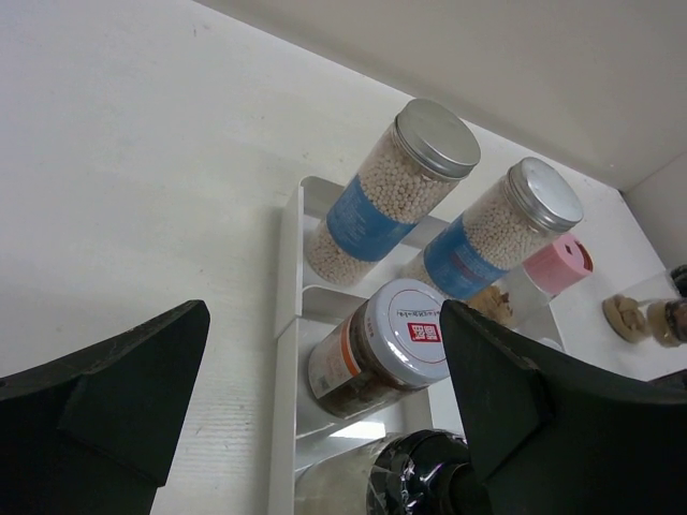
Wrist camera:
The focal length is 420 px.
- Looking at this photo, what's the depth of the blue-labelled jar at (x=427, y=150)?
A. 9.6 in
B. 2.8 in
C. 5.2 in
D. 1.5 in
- A.
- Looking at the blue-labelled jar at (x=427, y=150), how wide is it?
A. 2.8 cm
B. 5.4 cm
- B.
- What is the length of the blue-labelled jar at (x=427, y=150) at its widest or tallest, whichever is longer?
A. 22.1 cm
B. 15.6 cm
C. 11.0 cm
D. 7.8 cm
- B.
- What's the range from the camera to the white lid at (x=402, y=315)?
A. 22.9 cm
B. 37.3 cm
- A.
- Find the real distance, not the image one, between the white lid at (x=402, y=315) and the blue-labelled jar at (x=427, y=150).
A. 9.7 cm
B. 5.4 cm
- A.
